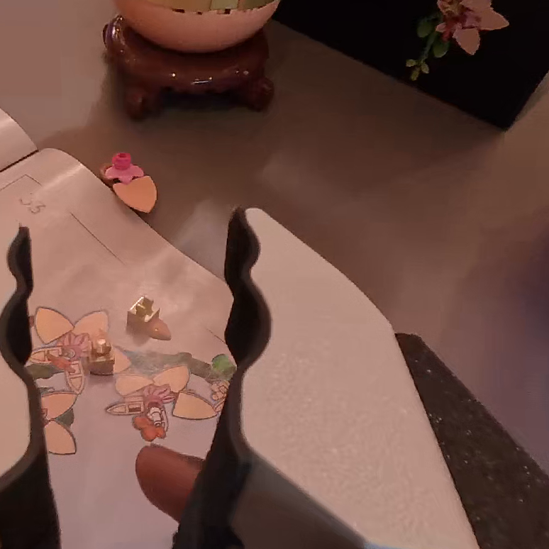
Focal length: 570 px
### Given point [443, 2] and point [71, 235], return the one closer to the camera.
Point [71, 235].

### how far past point [198, 498] is point [538, 402], depth-wise
0.063 m.

### If I'm looking through this camera, how far away is point [107, 262]?
0.204 m.

### Need the closer of point [411, 91] and point [26, 142] to the camera.
Point [26, 142].

### Next, the distance between point [443, 2] and point [411, 91].
0.045 m.

